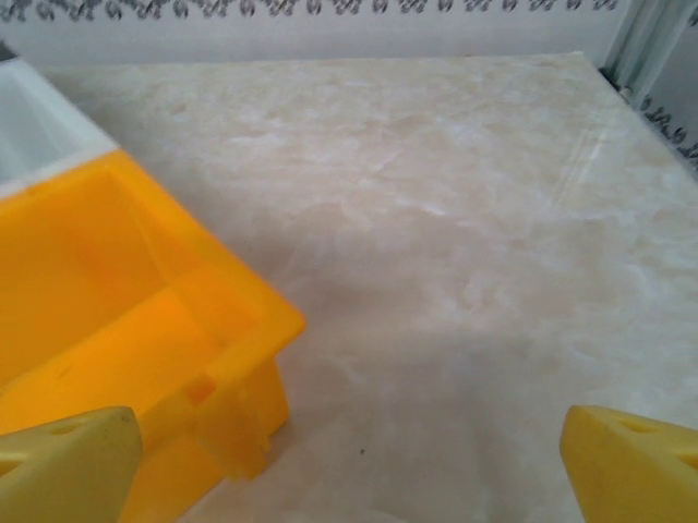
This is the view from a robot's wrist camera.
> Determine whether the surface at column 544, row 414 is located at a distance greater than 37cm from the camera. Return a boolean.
False
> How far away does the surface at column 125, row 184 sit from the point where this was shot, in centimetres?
16.2cm.
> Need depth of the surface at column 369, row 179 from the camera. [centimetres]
29.0cm.
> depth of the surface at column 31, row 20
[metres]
0.377m.
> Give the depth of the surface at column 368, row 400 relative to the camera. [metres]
0.190m.
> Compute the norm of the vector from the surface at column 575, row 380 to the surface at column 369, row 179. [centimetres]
17.2cm.
